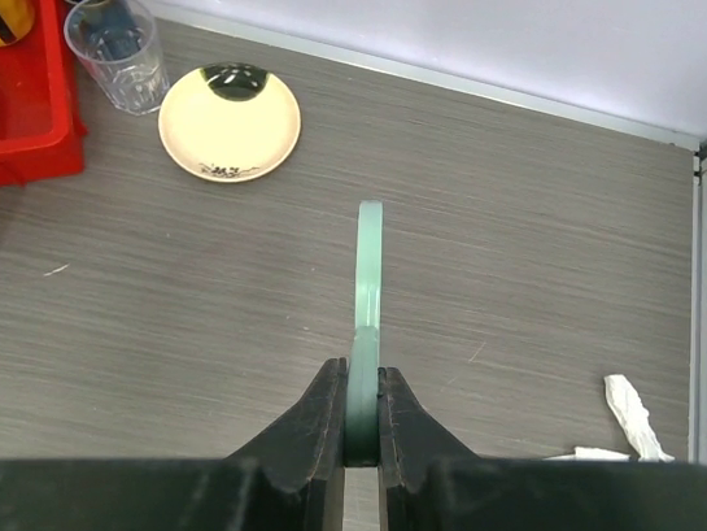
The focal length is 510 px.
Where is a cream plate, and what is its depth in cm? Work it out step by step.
Location: (230, 117)
Edge pixels: (158, 123), (300, 123)
Apparent size = 300 - 158 = 142 px
Real size ≈ 15.1 cm
Distance = focal length * real size / apparent size = 510 * 15.1 / 142 = 54.2 cm
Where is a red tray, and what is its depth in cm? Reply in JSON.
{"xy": [36, 123], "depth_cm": 53.2}
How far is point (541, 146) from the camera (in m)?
0.602
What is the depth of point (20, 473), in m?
0.034
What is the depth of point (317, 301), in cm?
52.2
